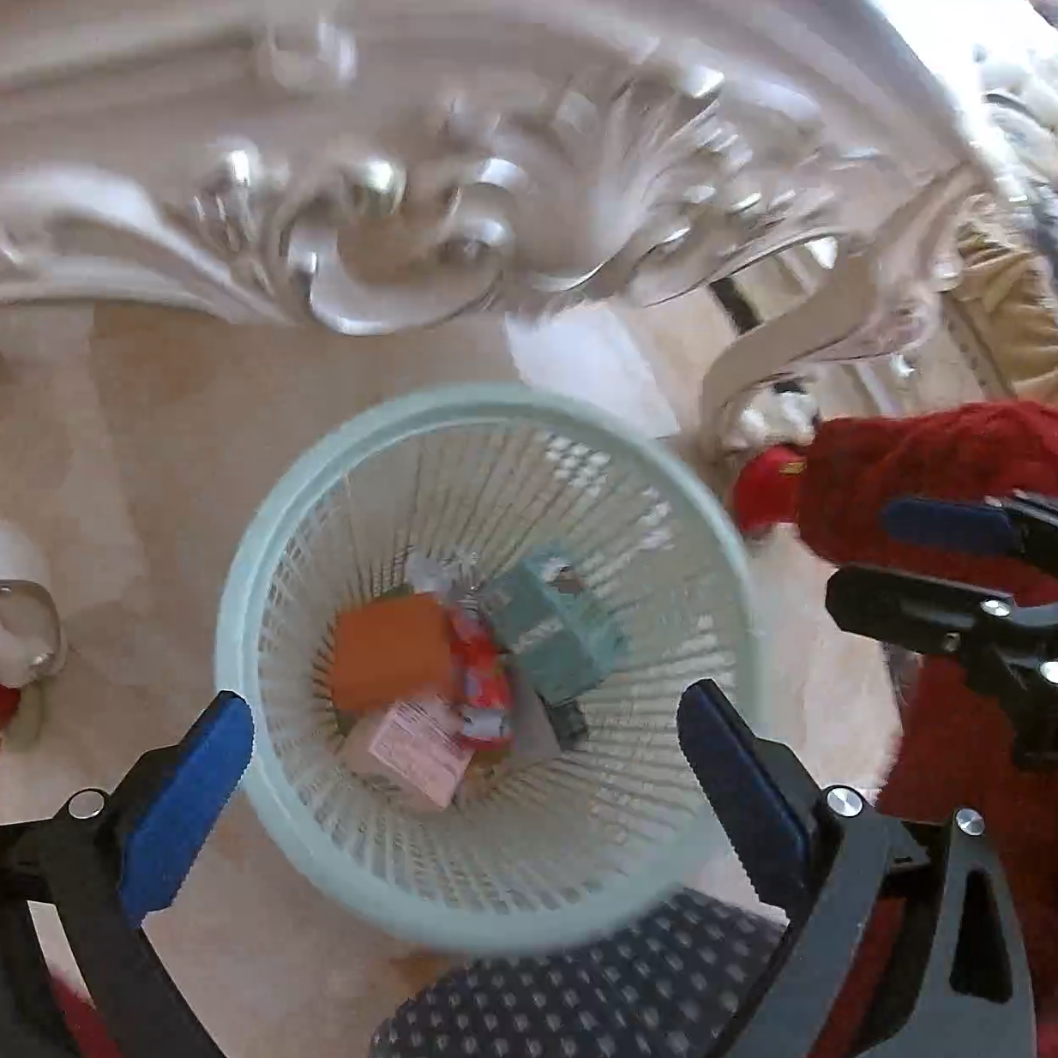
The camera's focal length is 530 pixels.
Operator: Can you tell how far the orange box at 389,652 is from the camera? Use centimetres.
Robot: Depth: 29.4 centimetres.
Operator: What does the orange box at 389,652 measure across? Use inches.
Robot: That'd be about 2.7 inches.
